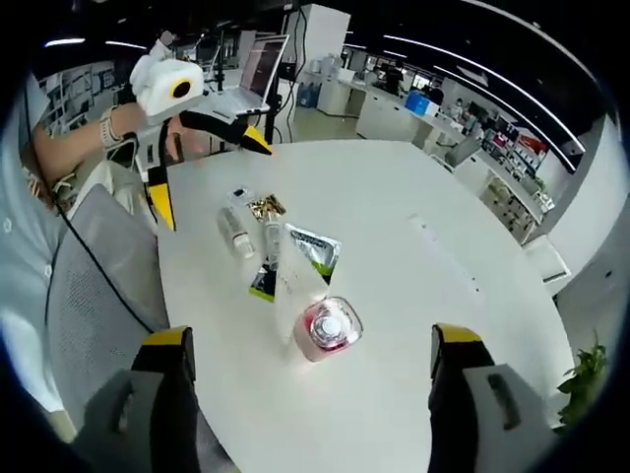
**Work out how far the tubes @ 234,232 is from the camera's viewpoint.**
The z-distance from the camera to the tubes @ 234,232 is 34 cm.

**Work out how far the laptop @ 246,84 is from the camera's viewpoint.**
The z-distance from the camera to the laptop @ 246,84 is 61 cm.

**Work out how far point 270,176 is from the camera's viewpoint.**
The z-distance from the camera to point 270,176 is 51 cm.

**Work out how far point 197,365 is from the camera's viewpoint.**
The z-distance from the camera to point 197,365 is 21 cm.

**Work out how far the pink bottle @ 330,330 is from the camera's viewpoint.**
The z-distance from the camera to the pink bottle @ 330,330 is 13 cm.

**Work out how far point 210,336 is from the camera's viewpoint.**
The z-distance from the camera to point 210,336 is 25 cm.

